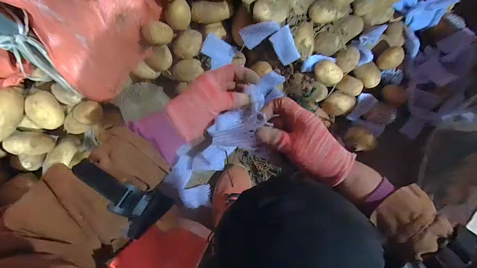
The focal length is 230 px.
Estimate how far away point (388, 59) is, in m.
0.591
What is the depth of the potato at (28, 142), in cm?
55.2
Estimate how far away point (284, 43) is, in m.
0.595
